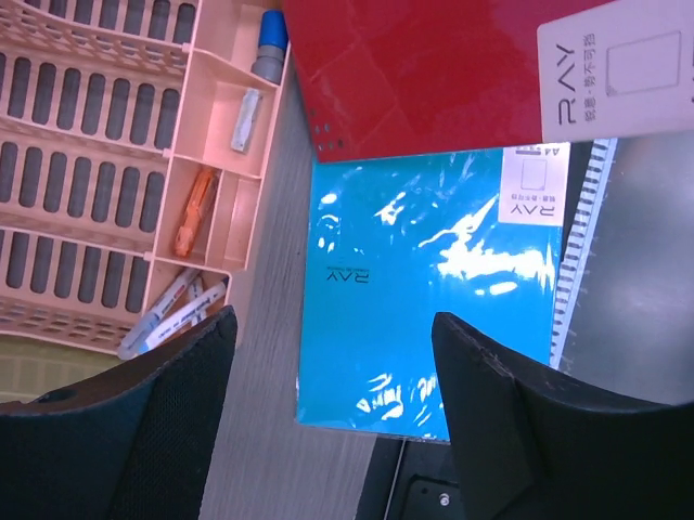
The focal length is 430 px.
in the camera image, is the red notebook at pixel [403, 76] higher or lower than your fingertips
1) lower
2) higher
2)
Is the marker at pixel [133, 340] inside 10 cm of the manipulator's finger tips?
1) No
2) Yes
1)
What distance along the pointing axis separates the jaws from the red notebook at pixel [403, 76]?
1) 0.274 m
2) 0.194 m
2)
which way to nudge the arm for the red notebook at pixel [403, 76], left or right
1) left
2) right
2)
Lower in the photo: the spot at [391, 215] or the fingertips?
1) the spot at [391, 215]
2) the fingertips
2)
